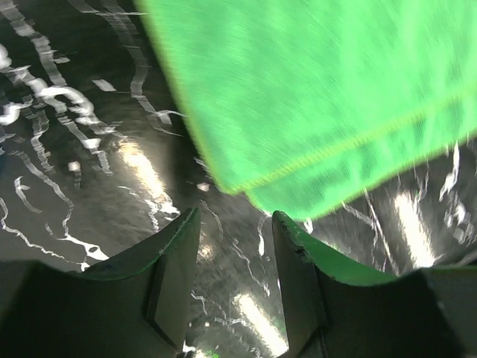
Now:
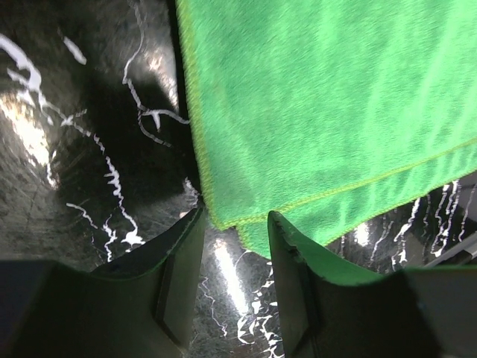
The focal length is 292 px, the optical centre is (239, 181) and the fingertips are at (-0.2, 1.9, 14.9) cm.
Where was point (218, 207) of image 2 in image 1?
[224, 176]
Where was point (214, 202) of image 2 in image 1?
[219, 172]
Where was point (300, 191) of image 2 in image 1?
[297, 155]
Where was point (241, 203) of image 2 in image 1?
[243, 170]
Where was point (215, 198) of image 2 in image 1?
[218, 168]
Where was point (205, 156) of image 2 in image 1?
[202, 137]
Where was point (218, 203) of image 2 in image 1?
[223, 173]
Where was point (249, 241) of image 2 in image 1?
[262, 203]
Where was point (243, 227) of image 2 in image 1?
[251, 191]
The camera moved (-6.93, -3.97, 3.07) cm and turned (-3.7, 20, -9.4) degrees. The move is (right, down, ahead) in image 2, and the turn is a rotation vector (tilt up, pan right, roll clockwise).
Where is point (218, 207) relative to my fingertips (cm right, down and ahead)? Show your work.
In image 1: (224, 176)
Lens distortion: small
Corrected for the turn = (224, 176) rotated by (3.7, -20, 9.4) degrees = (118, 144)
Shift in x = 118 − 218 = -100 px
Pixels from centre = 118 − 239 = -121 px
Depth = (focal length × move right − pixels from centre × move ahead) ÷ shift = (292 × (-6.93) − (-121) × 3.07) ÷ (-100) = (-2023.56 − (-371.47)) ÷ (-100) = -1652.09 ÷ (-100) = 16.5 cm
Right of the camera = (x − centre x) × depth ÷ focal length = (218 − 239) × 16.5 ÷ 292 = -1.2 cm
Down from the camera = (y − centre y) × depth ÷ focal length = (207 − 181) × 16.5 ÷ 292 = 1.5 cm
From the fingertips = (right, down, depth) − fingertips = (-1.2, 1.5, 16.5) − (-0.2, 1.9, 14.9) = (-1.0, -0.4, 1.6) cm
Between the fingers? maybe
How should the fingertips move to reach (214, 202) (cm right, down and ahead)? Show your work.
In image 1: (219, 172)
Lens distortion: small
Corrected for the turn = (219, 172) rotated by (3.7, -20, 9.4) degrees = (113, 139)
Shift in x = 113 − 214 = -101 px
Pixels from centre = 113 − 239 = -126 px
Depth = (focal length × move right − pixels from centre × move ahead) ÷ shift = (292 × (-6.93) − (-126) × 3.07) ÷ (-101) = (-2023.56 − (-386.82)) ÷ (-101) = -1636.74 ÷ (-101) = 16.2 cm
Right of the camera = (x − centre x) × depth ÷ focal length = (214 − 239) × 16.2 ÷ 292 = -1.4 cm
Down from the camera = (y − centre y) × depth ÷ focal length = (202 − 181) × 16.2 ÷ 292 = 1.2 cm
From the fingertips = (right, down, depth) − fingertips = (-1.4, 1.2, 16.2) − (-0.2, 1.9, 14.9) = (-1.2, -0.7, 1.3) cm
Between the fingers? maybe
